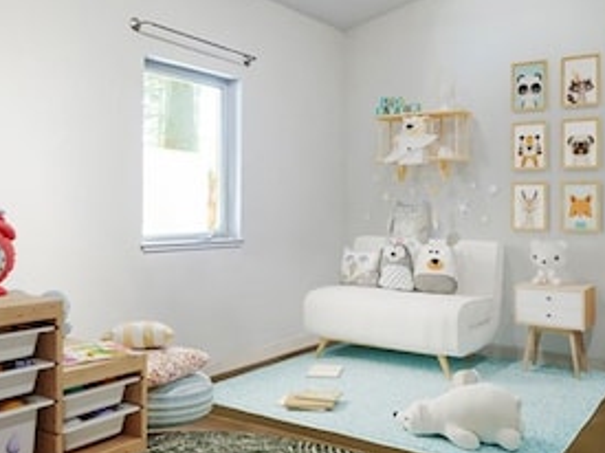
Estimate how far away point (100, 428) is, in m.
2.543
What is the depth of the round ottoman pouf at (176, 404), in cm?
297.3
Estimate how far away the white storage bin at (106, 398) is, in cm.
253.7
